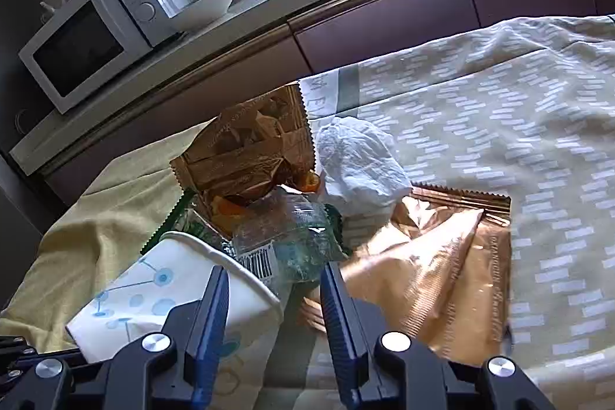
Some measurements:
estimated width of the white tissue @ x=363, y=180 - 1.8 inches
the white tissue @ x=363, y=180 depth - 7.4 inches
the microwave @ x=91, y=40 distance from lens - 30.8 inches
